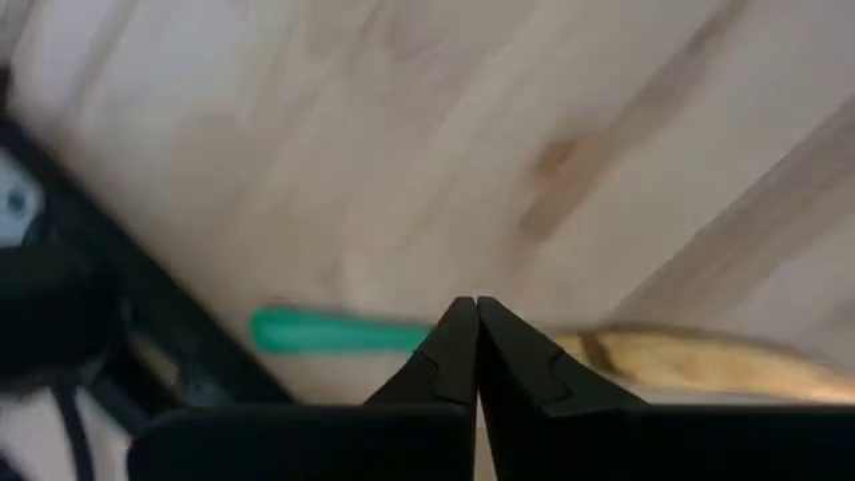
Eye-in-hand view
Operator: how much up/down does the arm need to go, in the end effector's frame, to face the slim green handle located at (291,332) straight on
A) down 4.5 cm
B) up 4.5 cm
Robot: A
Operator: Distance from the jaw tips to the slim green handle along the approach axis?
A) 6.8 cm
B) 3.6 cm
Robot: A
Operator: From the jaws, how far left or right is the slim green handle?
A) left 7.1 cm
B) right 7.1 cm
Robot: A
